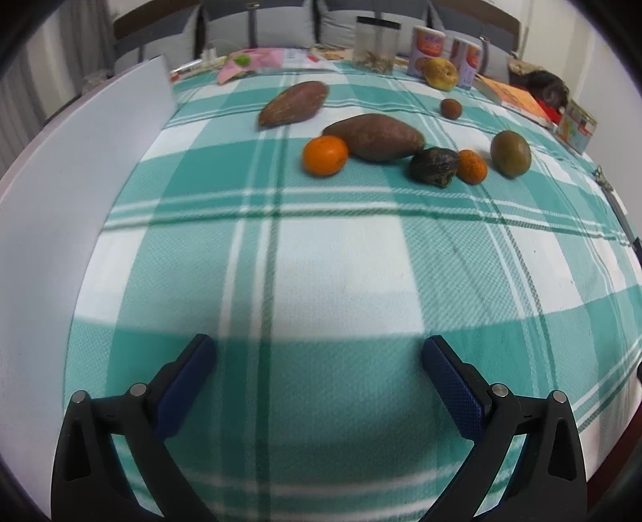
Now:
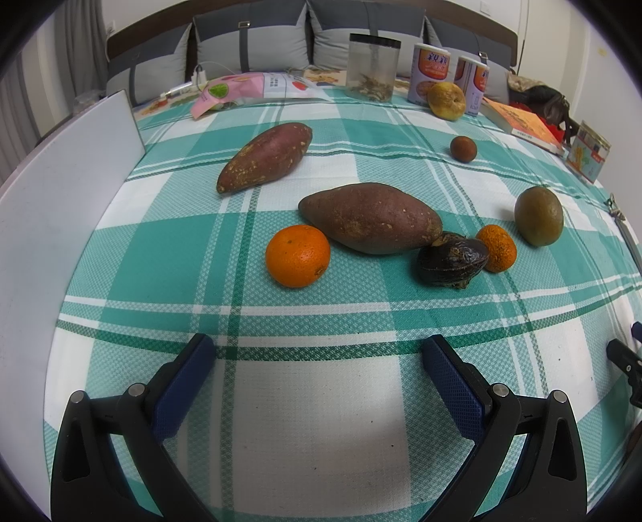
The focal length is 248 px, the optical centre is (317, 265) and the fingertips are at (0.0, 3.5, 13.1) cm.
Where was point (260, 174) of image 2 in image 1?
[291, 114]
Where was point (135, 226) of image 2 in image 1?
[184, 152]
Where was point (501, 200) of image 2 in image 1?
[481, 145]
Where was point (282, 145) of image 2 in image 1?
[309, 94]
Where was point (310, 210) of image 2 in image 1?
[333, 130]
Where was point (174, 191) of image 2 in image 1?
[215, 129]
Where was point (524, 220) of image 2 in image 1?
[496, 154]
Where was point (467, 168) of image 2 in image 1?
[453, 123]
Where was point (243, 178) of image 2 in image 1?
[279, 115]
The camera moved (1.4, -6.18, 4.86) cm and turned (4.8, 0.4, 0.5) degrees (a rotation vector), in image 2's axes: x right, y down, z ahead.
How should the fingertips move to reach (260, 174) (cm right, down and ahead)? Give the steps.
Same point in image 1: (291, 114)
Lens distortion: too large to triangulate
Depth: about 17.1 cm
Right of the camera: about -4.2 cm
Down from the camera: about -6.7 cm
Offset = (right, down, depth) - fingertips = (-4.2, -6.7, 17.1) - (0.0, 3.5, 13.1) = (-4.2, -10.2, 4.0) cm
Between the fingers? no
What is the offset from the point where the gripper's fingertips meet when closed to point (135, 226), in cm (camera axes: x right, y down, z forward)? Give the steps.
Same point in image 1: (184, 152)
Lens distortion: too large to triangulate
Depth: about 16.3 cm
Right of the camera: about -15.1 cm
Down from the camera: about -3.3 cm
Offset = (right, down, depth) - fingertips = (-15.1, -3.3, 16.3) - (0.0, 3.5, 13.1) = (-15.1, -6.8, 3.2) cm
Between the fingers? no
